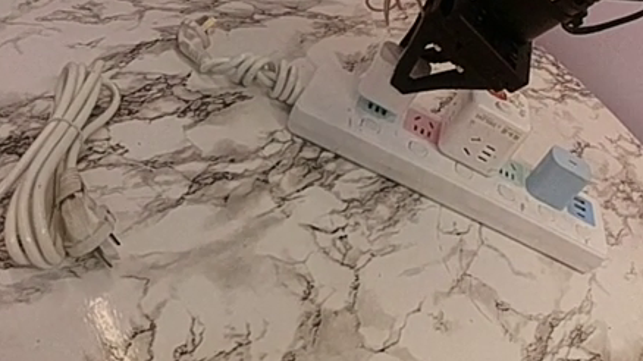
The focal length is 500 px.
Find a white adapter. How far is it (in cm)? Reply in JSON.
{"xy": [486, 128], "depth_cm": 36.8}
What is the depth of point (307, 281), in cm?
31.1
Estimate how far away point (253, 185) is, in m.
0.347
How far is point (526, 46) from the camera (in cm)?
30.0
